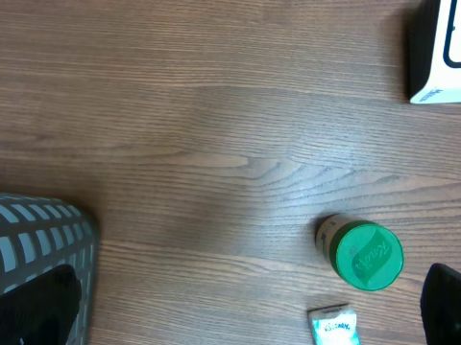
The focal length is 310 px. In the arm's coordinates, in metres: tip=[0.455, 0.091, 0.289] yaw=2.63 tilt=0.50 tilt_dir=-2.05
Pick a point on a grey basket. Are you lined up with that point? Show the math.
Grey basket: at (1, 236)
Where the gripper would land: (234, 210)
Error right in the image: about -0.150 m
Error up in the image: about -0.004 m
Image right, in the arm's axes = (cos(yaw), sin(yaw)) = (cos(2.63), sin(2.63)) = (-0.872, 0.490)
Image up, in the arm's axes = (-sin(yaw), cos(yaw)) = (-0.490, -0.872)
Move = error right * image right + error up * image up = -0.150 * (-0.872, 0.490) + (-0.004) * (-0.490, -0.872) = (0.133, -0.070) m
New position = tip + move = (0.455, 0.091) + (0.133, -0.070) = (0.588, 0.021) m
Length of the move = sqrt(0.133^2 + (-0.070)^2) = 0.150 m
Lined up (within 0.02 m)? 0.150 >= 0.02, so no
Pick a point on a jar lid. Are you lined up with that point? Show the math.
Jar lid: at (370, 249)
Where the gripper would land: (234, 210)
Error right in the image: about 0.131 m
Error up in the image: about -0.029 m
Image right, in the arm's axes = (cos(yaw), sin(yaw)) = (cos(2.63), sin(2.63)) = (-0.872, 0.490)
Image up, in the arm's axes = (-sin(yaw), cos(yaw)) = (-0.490, -0.872)
Move = error right * image right + error up * image up = 0.131 * (-0.872, 0.490) + (-0.029) * (-0.490, -0.872) = (-0.100, 0.089) m
New position = tip + move = (0.455, 0.091) + (-0.100, 0.089) = (0.355, 0.180) m
Length of the move = sqrt((-0.100)^2 + 0.089^2) = 0.134 m
Lined up (within 0.02 m)? 0.134 >= 0.02, so no
